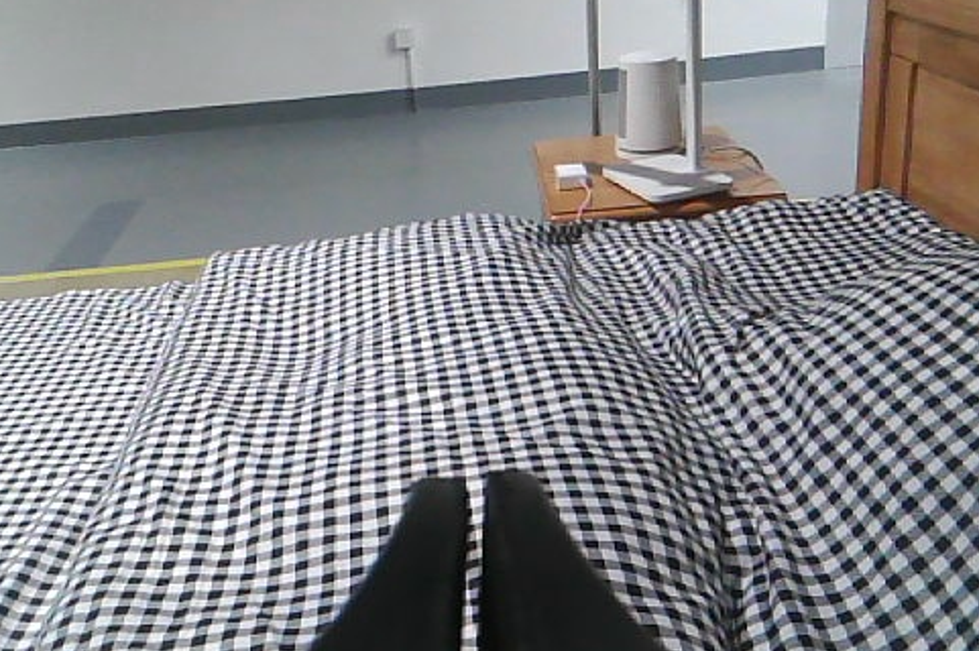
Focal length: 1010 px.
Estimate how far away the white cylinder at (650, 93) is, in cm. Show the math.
Real size ~ 18.4 cm
Edge pixels: (650, 51), (650, 151)
Size in pixels = 151 - 51 = 100 px
Distance = focal length * real size / size in pixels = 1010 * 18.4 / 100 = 185.8 cm
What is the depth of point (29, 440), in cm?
111.8
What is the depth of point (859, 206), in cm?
144.9
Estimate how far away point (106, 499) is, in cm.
89.1
